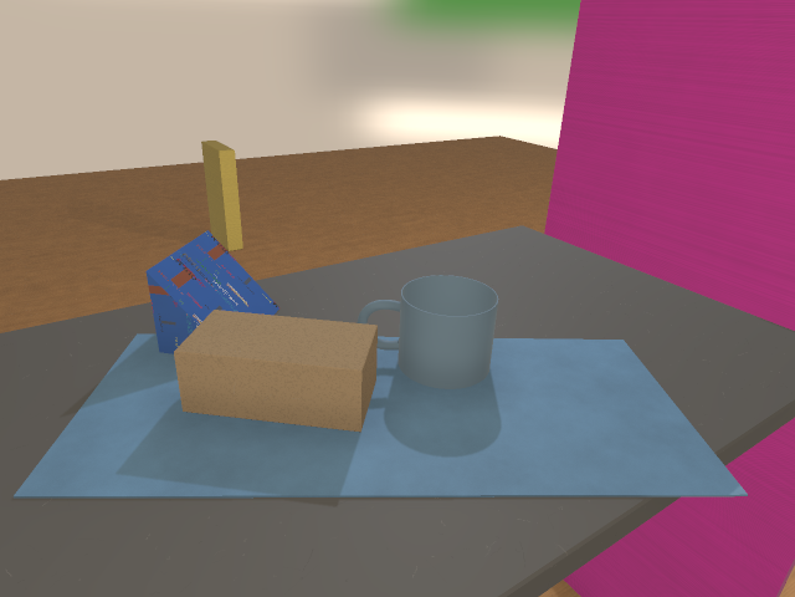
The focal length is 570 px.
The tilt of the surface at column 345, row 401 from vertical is 0 deg.
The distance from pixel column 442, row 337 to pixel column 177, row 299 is 0.264 m.
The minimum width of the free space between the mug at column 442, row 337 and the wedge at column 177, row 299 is 0.125 m.
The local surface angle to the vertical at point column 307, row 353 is 90 deg.
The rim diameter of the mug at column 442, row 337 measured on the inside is 0.093 m.
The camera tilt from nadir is 65 deg.
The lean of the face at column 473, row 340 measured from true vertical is 0 deg.
